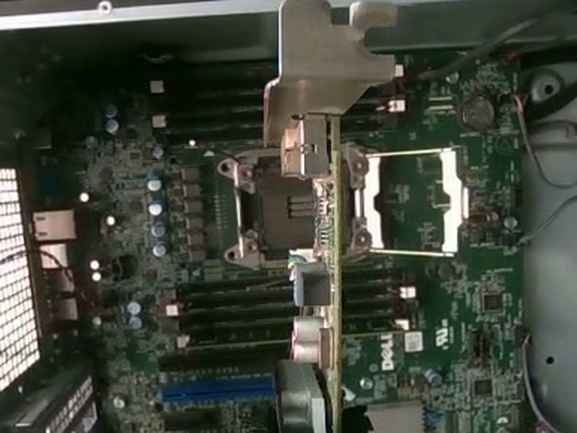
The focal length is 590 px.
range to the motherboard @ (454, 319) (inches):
15
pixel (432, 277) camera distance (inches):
15
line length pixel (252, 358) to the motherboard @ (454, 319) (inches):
5
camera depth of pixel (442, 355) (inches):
15
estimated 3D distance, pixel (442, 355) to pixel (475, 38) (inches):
8
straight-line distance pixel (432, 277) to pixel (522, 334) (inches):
3
